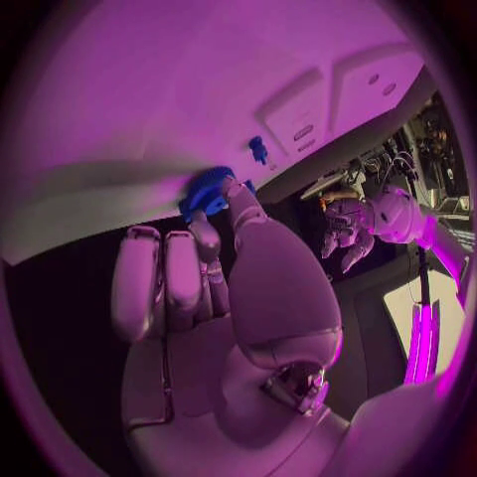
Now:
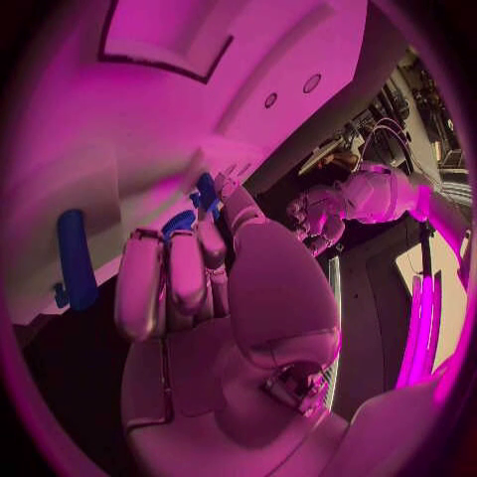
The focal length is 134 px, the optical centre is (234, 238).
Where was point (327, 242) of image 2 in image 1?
[361, 252]
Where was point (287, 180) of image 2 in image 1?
[289, 203]
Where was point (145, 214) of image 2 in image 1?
[205, 106]
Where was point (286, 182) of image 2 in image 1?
[285, 206]
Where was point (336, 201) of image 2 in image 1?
[366, 215]
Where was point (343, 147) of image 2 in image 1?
[346, 181]
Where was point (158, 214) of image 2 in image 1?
[211, 133]
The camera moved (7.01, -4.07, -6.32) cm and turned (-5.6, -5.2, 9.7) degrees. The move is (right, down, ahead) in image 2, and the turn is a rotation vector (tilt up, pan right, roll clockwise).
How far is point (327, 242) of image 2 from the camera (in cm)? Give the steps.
Match in image 1: (361, 252)
Lens distortion: too large to triangulate
Estimated depth ≈ 22.0 cm
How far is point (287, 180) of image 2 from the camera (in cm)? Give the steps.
Match in image 1: (289, 203)
Lens distortion: too large to triangulate
Estimated depth ≈ 199.1 cm
